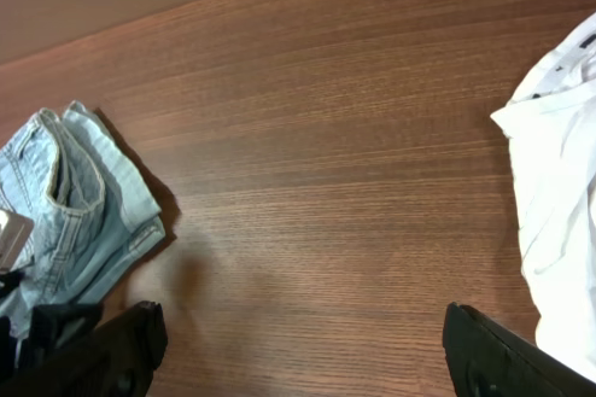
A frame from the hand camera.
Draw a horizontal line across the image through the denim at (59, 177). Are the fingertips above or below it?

The fingertips appear below the denim at (59, 177) in the image.

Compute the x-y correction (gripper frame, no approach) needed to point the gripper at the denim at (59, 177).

It's 235 millimetres left and 82 millimetres down.

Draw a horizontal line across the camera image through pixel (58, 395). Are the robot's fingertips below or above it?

The robot's fingertips appear above pixel (58, 395) in the camera image.

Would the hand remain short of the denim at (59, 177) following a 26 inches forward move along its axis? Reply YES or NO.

NO

